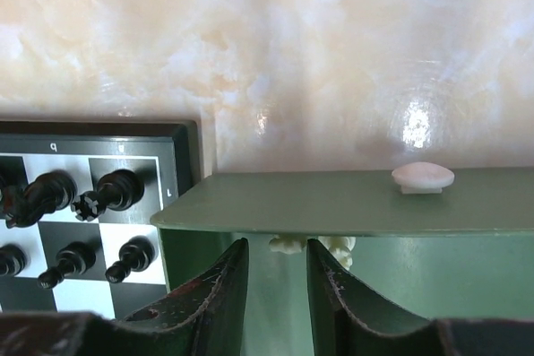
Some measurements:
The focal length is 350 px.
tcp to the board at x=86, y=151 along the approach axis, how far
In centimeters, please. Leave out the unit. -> 3.6
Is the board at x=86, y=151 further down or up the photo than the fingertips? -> up
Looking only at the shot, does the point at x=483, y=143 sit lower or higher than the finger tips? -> higher
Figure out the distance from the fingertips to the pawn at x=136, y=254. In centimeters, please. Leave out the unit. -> 6.7
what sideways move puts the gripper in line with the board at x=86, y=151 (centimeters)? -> 8.5 to the left
